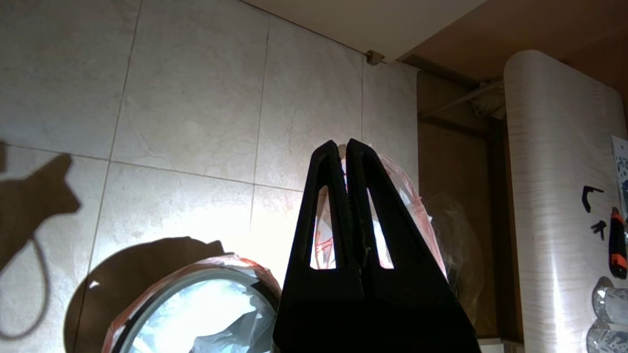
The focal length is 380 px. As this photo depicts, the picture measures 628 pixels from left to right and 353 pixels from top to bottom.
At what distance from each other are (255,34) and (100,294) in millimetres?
715

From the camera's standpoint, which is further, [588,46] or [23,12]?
[588,46]

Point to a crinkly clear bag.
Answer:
[461,236]

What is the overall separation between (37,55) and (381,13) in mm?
785

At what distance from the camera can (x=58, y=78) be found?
749mm

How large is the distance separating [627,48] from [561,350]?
0.84m

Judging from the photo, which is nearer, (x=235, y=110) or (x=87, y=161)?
(x=87, y=161)

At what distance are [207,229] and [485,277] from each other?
879 millimetres

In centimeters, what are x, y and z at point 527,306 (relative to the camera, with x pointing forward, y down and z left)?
(73.9, 24.8, -40.7)

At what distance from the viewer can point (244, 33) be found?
0.99 meters

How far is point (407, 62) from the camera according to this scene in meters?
1.28

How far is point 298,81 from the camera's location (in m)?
1.04

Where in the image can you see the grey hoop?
(161, 295)

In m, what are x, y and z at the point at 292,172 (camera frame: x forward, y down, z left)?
(0.966, -0.011, 0.057)

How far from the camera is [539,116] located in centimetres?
81.0

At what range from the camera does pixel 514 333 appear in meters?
1.16

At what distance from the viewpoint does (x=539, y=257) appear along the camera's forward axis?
0.74m

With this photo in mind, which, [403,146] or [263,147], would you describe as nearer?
[263,147]

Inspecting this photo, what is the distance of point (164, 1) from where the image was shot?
90.1cm
